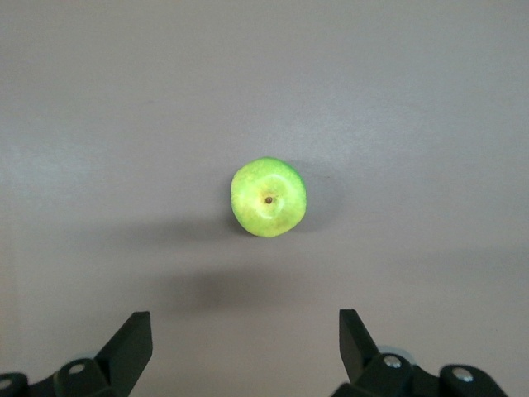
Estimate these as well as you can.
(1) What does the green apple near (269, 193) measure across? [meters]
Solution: 0.072 meters
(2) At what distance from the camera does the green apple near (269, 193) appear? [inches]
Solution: 11.7 inches
